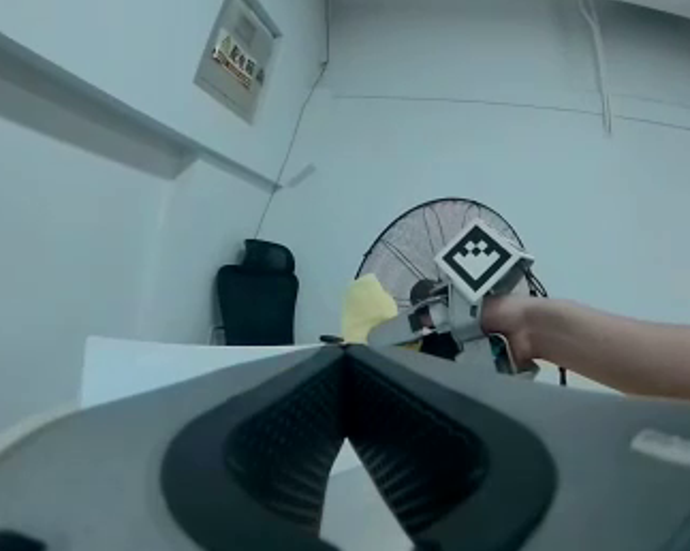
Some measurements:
the surface at (449,182)–the surface at (231,97) distance	116 centimeters
lens-to-surface at (586,60) distance	134 centimeters
d(the surface at (520,137), the surface at (614,338))	160 centimeters
